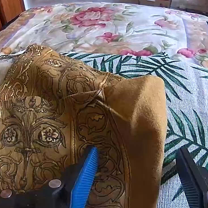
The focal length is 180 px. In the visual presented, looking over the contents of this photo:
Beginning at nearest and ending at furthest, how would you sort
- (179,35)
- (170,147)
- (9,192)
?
(9,192), (170,147), (179,35)

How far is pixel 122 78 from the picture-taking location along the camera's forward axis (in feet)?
0.500

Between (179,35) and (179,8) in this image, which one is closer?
(179,35)

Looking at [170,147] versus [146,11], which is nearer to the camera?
[170,147]

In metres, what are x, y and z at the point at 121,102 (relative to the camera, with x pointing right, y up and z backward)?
(0.012, 0.001, -0.128)

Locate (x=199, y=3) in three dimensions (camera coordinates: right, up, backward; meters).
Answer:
(0.921, 1.046, -1.386)

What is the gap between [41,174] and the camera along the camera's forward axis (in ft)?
0.396

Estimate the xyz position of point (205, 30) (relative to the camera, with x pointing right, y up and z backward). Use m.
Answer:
(0.556, 0.424, -0.813)

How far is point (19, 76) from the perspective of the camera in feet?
0.612

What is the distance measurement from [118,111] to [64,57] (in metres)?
0.109

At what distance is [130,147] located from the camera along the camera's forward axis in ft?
0.372

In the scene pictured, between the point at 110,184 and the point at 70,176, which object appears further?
the point at 110,184

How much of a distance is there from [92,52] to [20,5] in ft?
6.041

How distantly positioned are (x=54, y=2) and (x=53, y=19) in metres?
1.057

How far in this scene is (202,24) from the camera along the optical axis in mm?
865

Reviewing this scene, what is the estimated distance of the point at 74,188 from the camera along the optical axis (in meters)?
0.075

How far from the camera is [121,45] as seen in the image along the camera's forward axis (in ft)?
2.378

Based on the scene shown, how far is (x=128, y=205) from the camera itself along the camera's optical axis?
0.325 feet

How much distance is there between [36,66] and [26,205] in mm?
147

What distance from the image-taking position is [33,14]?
3.459ft

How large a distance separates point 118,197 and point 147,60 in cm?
15.9

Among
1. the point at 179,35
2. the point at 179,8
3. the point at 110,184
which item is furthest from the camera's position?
the point at 179,8

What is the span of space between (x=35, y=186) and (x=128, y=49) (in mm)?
664
